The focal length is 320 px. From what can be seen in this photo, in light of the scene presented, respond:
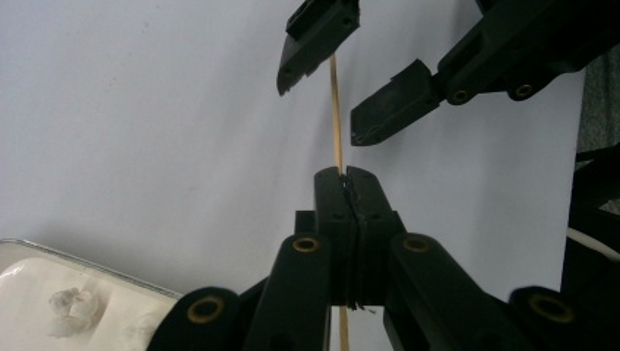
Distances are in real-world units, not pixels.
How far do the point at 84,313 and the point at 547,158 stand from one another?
0.243m

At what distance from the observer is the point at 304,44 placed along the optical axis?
116 mm

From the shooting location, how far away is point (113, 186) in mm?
177

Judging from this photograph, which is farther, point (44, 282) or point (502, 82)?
point (44, 282)

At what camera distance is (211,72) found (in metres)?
0.192

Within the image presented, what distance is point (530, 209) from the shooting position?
15.9 cm

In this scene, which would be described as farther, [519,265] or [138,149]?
[138,149]

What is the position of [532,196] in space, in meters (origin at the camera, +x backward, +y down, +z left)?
(-0.161, 0.011, -0.114)

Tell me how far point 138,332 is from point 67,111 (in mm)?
139

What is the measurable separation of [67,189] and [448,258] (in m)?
0.200

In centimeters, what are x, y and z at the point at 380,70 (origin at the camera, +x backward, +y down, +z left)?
(-18.4, -6.1, -4.1)

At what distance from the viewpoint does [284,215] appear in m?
0.166

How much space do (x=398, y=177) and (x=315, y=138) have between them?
50 millimetres

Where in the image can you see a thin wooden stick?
[337, 110]

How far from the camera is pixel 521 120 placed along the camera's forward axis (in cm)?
17.1

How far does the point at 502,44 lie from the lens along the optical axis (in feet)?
0.330

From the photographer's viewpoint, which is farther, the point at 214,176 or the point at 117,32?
the point at 117,32

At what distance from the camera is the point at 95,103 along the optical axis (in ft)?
0.627
